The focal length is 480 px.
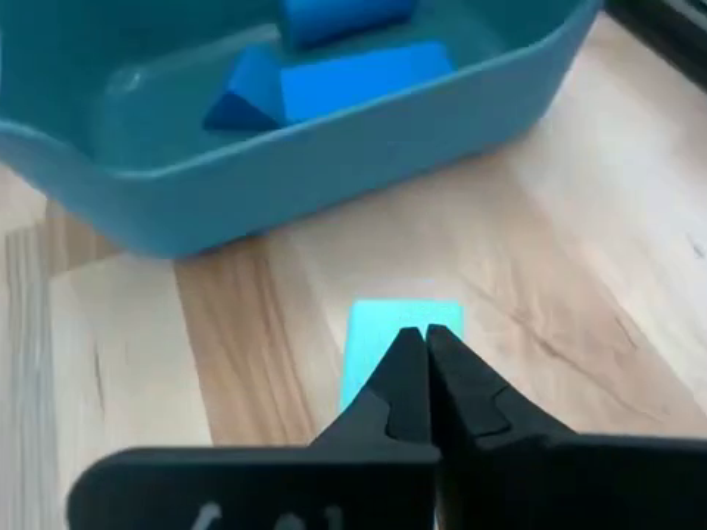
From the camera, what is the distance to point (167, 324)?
0.136 m

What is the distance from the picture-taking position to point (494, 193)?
0.485 feet

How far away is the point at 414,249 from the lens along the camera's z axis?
0.460 ft

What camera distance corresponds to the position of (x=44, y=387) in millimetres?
130

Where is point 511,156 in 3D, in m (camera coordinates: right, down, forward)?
(0.052, -0.036, 0.155)

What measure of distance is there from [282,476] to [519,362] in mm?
98

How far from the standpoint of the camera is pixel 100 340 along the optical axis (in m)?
0.136

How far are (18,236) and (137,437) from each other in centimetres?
8.6

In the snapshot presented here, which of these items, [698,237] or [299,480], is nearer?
[299,480]

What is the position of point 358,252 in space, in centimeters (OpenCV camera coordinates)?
(0.2, -0.4, 14.2)

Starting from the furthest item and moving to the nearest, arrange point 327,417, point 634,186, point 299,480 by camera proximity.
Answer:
point 634,186 → point 327,417 → point 299,480

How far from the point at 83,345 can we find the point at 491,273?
11.7 cm

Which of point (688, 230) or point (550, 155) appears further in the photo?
point (550, 155)

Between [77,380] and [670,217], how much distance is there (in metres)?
0.173

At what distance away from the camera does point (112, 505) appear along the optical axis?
36 millimetres

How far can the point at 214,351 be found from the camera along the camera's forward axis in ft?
0.429

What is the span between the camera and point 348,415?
65 millimetres
